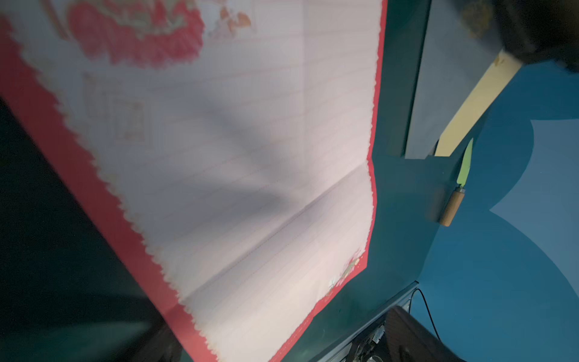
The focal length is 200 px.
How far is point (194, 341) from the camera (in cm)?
10.5
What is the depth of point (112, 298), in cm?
7.3
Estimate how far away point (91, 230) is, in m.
0.063
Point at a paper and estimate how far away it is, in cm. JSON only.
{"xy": [214, 100], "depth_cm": 7.1}
